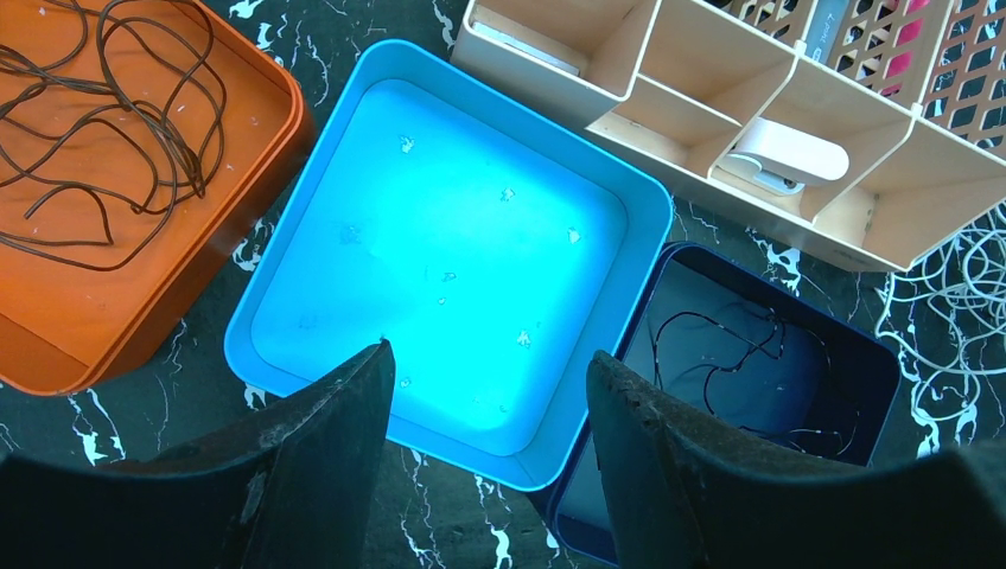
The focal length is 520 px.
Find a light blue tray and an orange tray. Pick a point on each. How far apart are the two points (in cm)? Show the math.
Light blue tray: at (470, 236), depth ≈ 31.4 cm
Orange tray: at (89, 320), depth ≈ 27.2 cm
Gap across the image ≈ 20.9 cm
Depth gap = 31.4 − 27.2 = 4.2 cm
Distance = √(gap across the image² + depth gap²) = √(20.9² + 4.2²) = 21.3 cm
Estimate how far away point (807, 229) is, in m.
0.32
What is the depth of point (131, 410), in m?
0.28
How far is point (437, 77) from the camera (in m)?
0.27
